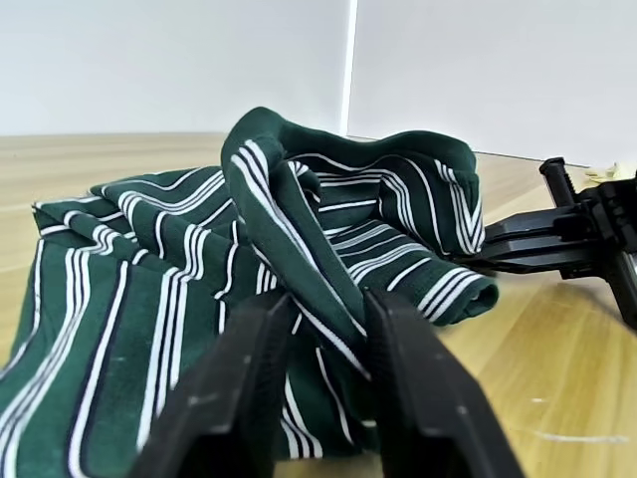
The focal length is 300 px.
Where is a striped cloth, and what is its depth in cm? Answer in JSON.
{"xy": [144, 261], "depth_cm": 14.9}
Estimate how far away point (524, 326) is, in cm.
16.1
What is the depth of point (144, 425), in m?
0.09
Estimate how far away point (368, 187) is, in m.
0.21
